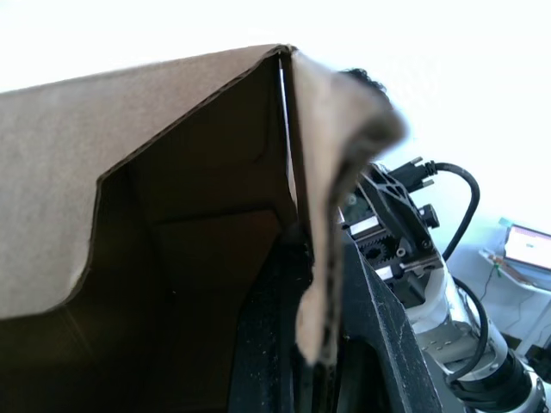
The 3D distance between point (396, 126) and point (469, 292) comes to 0.272 meters.
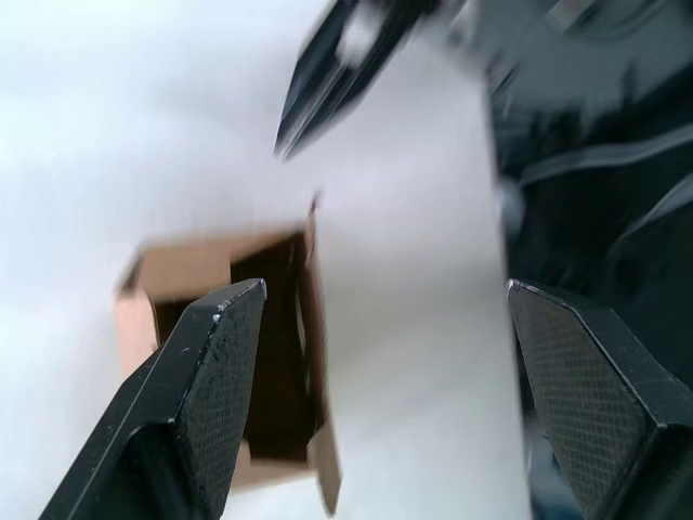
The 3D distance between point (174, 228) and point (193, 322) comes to 0.170 meters.
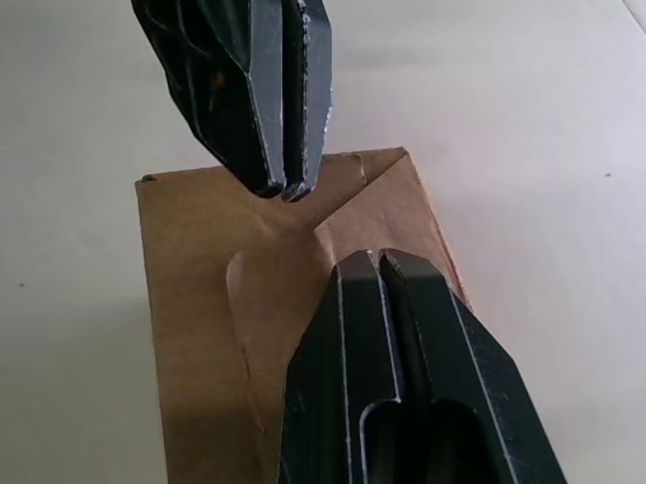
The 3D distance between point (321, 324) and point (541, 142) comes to 0.156 meters.
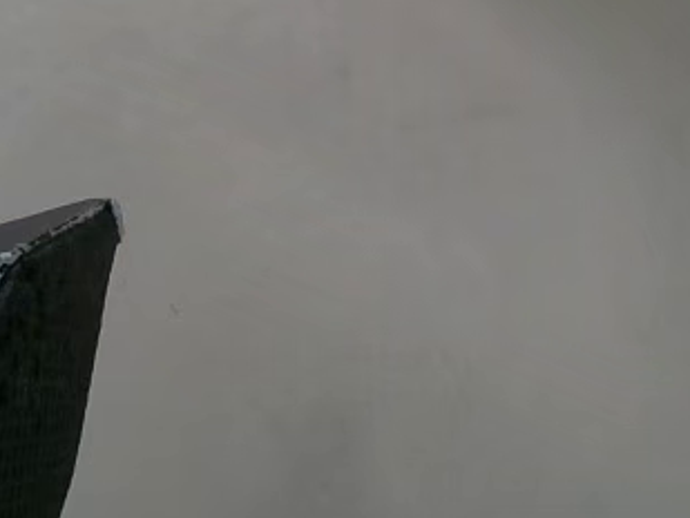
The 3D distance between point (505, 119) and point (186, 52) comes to 0.057 meters.
